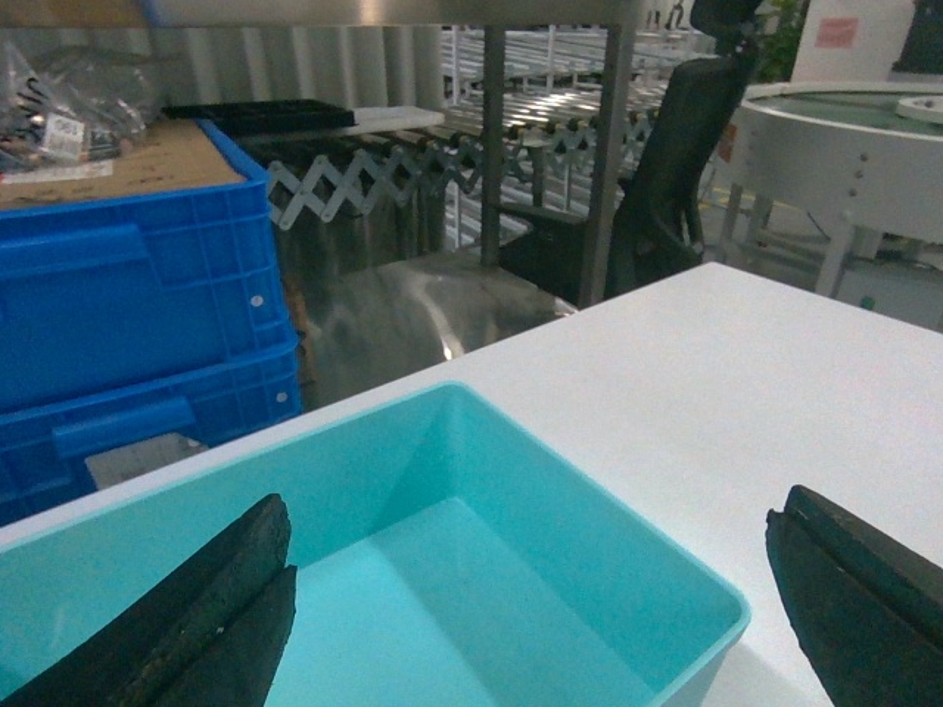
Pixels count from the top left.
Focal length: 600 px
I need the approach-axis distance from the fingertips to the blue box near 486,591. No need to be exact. ~7in
